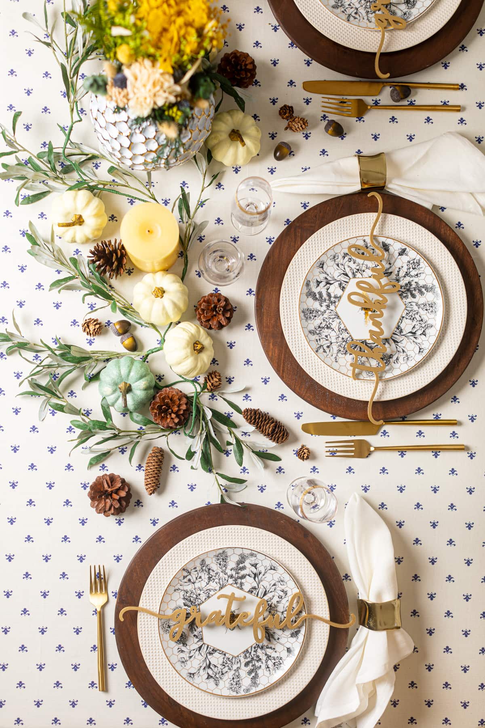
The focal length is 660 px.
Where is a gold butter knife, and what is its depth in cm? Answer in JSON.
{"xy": [367, 426], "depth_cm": 96.9}
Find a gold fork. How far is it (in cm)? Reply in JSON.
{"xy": [363, 108], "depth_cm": 96.2}
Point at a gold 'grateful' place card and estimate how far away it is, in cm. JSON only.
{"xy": [241, 617], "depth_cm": 92.6}
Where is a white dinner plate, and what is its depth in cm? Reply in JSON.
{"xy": [424, 255], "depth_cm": 95.8}
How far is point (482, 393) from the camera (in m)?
0.992
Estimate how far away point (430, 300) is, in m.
0.960
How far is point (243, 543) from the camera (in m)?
0.947
